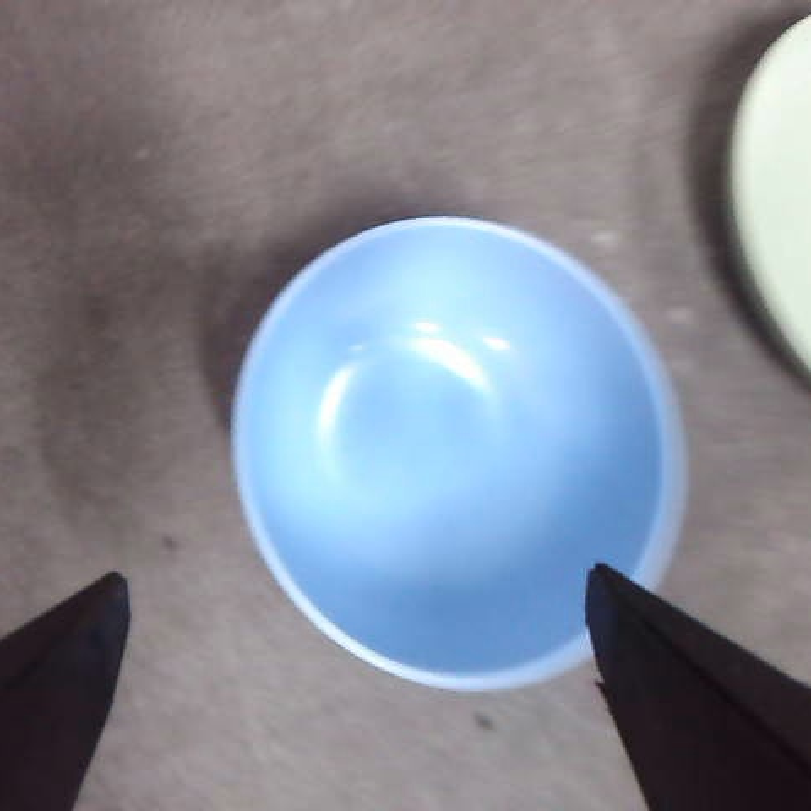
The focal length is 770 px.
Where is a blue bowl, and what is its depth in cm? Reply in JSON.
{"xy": [458, 429], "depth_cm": 27.3}
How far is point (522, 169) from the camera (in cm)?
30.6
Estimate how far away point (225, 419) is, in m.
0.265
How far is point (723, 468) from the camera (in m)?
0.307
